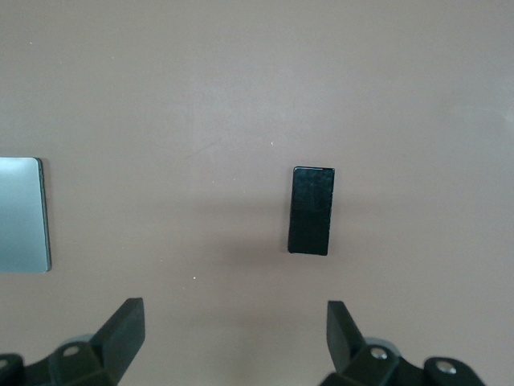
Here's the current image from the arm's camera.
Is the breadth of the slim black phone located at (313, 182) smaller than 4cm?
Nope.
